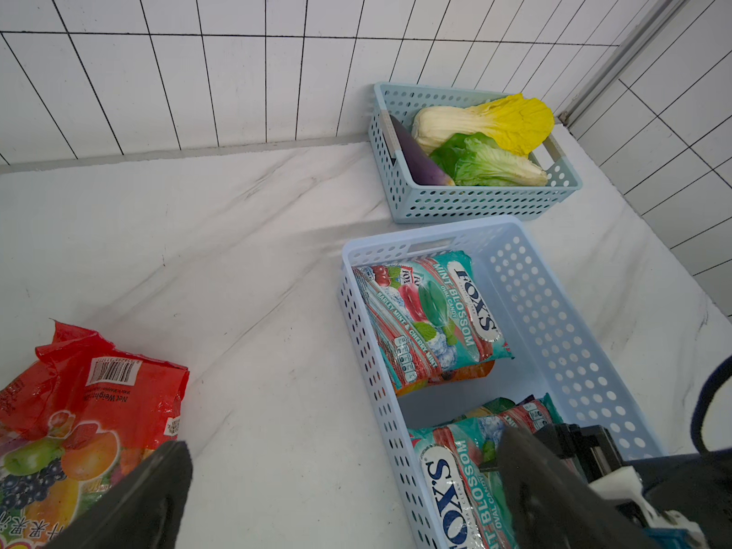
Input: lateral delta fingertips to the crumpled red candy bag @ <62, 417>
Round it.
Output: left: 21 centimetres
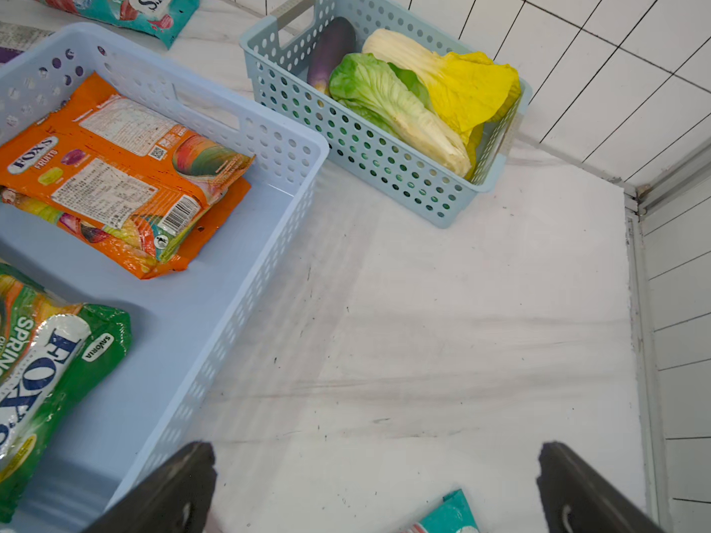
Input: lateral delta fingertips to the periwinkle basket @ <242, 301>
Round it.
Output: left: 10 centimetres
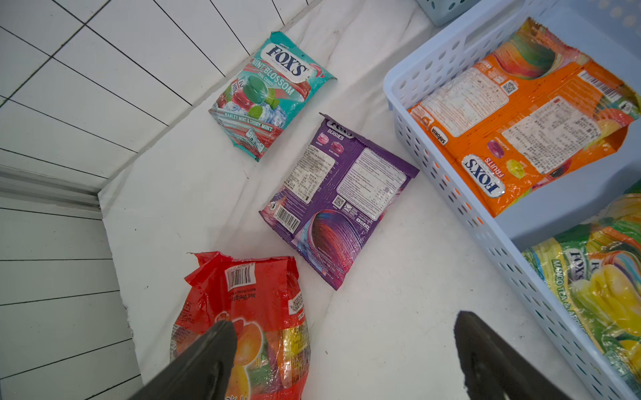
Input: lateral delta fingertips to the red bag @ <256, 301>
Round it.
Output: left: 8 centimetres
